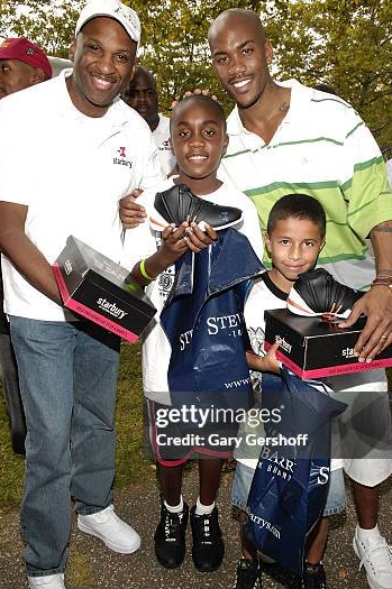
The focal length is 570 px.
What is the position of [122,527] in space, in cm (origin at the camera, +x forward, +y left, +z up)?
(310, 40, -128)

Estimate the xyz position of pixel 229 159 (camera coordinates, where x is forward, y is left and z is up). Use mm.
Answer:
(2695, -157, 627)

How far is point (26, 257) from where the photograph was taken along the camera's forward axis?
2210 mm

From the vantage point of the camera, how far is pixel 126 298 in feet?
6.95

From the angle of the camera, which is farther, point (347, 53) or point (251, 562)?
point (347, 53)

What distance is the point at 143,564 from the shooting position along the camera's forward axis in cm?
295

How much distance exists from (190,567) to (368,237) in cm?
188

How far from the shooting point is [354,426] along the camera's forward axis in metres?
2.59

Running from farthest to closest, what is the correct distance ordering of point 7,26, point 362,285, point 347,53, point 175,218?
1. point 7,26
2. point 347,53
3. point 362,285
4. point 175,218

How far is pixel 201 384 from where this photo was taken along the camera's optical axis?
8.02ft

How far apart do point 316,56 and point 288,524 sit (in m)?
22.1

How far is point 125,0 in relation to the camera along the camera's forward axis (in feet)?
27.6

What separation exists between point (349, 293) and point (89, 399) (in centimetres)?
140

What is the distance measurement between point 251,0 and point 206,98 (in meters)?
7.74

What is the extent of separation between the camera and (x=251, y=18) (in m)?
2.67

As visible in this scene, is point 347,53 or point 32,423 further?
point 347,53

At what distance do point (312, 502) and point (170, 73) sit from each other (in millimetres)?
19274

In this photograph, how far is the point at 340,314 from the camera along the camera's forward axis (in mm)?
2233

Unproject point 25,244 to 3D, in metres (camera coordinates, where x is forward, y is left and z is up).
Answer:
(2.22, 0.66, 0.19)

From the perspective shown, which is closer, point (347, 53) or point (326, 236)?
point (326, 236)

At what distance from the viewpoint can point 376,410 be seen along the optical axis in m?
2.60

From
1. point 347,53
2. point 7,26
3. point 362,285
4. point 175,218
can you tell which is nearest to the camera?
point 175,218

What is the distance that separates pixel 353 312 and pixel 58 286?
44.4 inches
